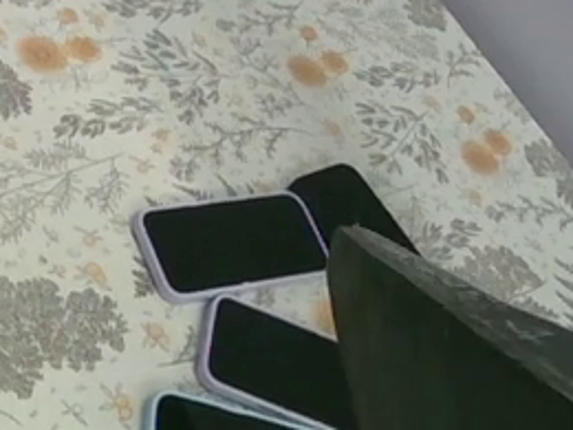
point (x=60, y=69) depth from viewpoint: 75 cm.
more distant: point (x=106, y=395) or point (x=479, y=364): Point (x=106, y=395).
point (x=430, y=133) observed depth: 94 cm.
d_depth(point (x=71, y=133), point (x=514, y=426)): 62 cm.
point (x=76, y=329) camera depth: 63 cm.
